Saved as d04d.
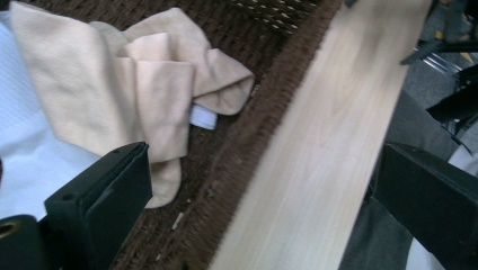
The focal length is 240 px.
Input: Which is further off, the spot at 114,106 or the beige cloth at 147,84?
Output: The beige cloth at 147,84, I'd say.
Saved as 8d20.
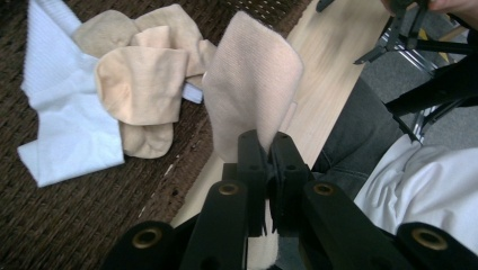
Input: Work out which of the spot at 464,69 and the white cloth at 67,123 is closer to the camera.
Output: The white cloth at 67,123 is closer to the camera.
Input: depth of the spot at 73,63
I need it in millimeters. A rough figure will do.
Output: Maybe 252 mm.
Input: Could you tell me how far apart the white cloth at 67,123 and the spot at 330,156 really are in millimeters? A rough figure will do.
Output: I get 436 mm.
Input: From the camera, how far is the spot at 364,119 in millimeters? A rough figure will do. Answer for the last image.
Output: I'd say 467 mm.
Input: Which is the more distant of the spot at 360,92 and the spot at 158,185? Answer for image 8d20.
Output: the spot at 360,92
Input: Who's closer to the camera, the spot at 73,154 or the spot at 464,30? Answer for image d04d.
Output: The closer one is the spot at 73,154.
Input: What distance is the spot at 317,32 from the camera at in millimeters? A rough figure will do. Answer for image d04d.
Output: Estimated at 155 mm.
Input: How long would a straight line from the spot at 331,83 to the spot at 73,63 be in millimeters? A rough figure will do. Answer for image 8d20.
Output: It's about 336 mm.
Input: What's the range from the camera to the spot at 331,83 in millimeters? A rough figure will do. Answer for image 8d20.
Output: 371 mm from the camera.
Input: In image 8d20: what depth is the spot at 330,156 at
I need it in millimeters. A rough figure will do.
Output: That's 489 mm.
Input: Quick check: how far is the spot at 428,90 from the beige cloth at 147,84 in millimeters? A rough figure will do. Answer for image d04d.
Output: That's roughly 1345 mm.
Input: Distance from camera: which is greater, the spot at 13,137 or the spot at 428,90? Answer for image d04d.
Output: Probably the spot at 428,90.
